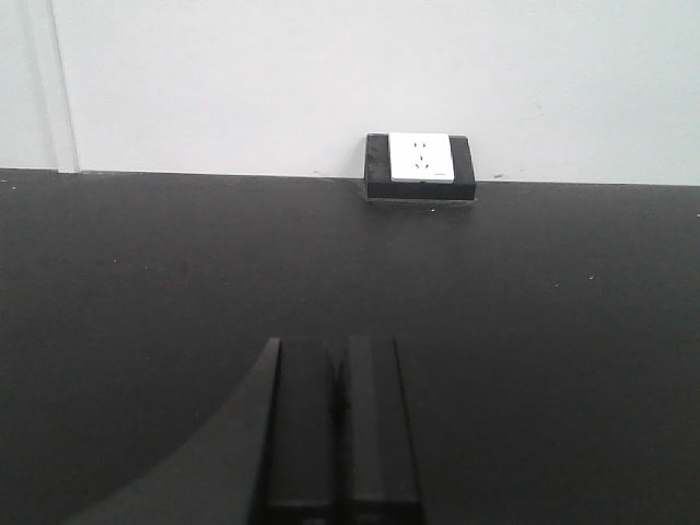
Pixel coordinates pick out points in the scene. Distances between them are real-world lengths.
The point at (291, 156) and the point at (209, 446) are 29.2 inches apart.
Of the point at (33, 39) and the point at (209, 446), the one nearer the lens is the point at (209, 446).
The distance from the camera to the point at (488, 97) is 30.4 inches.
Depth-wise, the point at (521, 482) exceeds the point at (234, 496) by 9.6 inches.
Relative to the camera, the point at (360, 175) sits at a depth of 32.2 inches.
